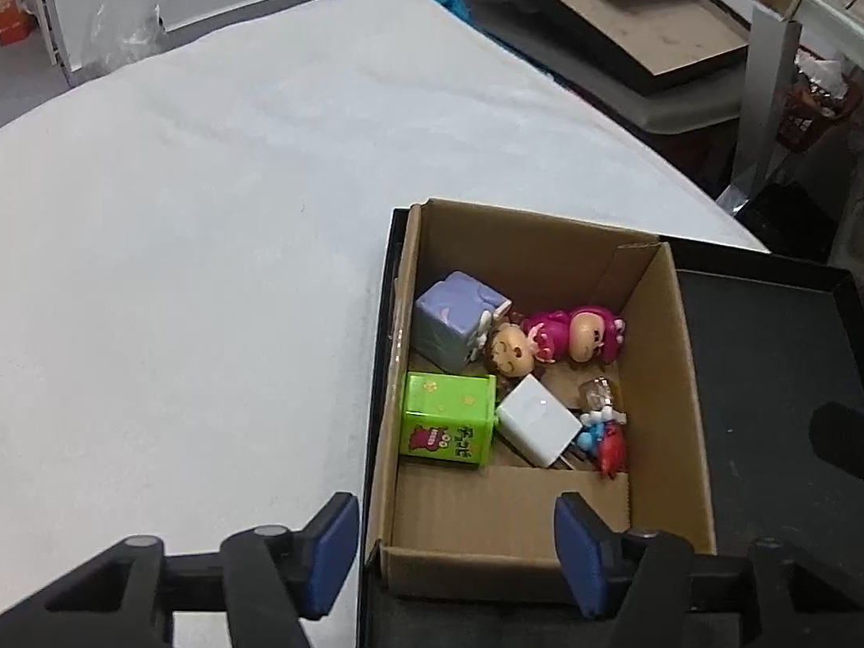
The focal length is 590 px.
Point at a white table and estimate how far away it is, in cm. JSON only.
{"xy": [149, 233], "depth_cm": 41.5}
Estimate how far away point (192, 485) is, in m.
0.317
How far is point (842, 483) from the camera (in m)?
0.372
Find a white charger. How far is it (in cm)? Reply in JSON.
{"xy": [539, 423], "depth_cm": 33.7}
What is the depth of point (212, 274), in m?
0.399
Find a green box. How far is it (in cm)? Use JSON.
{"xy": [448, 419], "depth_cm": 30.4}
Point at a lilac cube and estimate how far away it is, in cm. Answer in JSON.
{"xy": [458, 316], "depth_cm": 33.7}
